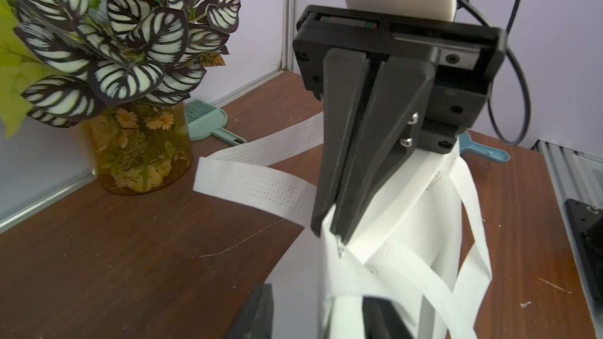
What lateral offset separates the amber vase at column 137, row 135 from the gripper's fingertips? Report lengths in cm. Roughly is fine.

About 25 centimetres to the left.

How far must the end effector move forward until its tips are level with the amber vase at column 137, row 135? Report lengths in cm. Roughly is fine.

That'd be 26 centimetres.

